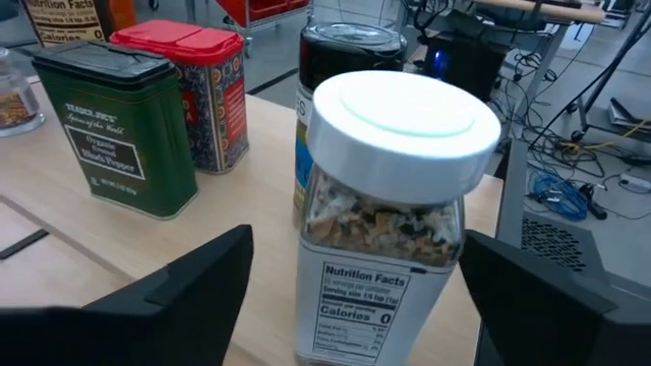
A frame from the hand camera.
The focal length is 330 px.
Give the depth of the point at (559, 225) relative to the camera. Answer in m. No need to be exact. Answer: 0.67
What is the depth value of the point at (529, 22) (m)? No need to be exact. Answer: 2.00
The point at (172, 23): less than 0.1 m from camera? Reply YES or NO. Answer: NO
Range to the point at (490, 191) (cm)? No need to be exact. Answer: 24
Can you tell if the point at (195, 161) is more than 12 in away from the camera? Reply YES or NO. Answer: NO
